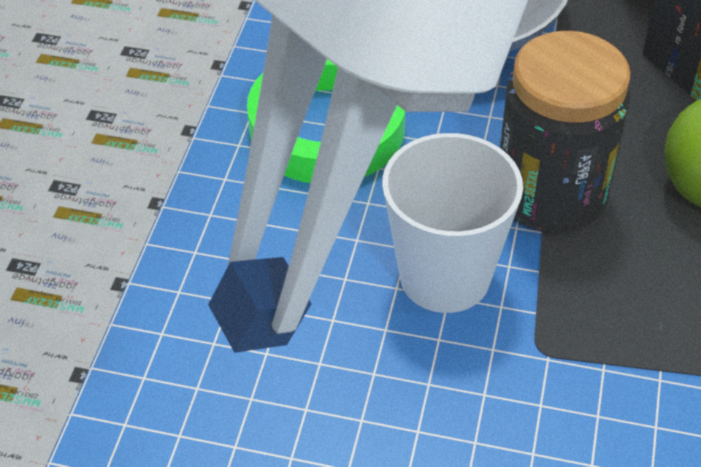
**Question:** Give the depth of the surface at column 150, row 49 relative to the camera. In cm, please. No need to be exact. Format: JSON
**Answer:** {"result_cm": 214}

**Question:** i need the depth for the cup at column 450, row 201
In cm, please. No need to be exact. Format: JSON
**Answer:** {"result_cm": 76}

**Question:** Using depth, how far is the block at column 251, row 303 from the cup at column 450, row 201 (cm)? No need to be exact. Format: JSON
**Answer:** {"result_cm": 39}

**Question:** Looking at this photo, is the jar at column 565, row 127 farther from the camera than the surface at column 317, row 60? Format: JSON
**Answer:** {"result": true}

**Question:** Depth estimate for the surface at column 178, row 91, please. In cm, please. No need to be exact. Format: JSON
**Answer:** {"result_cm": 207}

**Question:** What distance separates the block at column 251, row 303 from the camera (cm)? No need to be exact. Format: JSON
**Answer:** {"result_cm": 39}

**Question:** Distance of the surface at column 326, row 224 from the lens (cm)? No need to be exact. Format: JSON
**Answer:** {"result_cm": 37}

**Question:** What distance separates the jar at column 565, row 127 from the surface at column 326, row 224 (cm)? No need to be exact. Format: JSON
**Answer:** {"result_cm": 38}

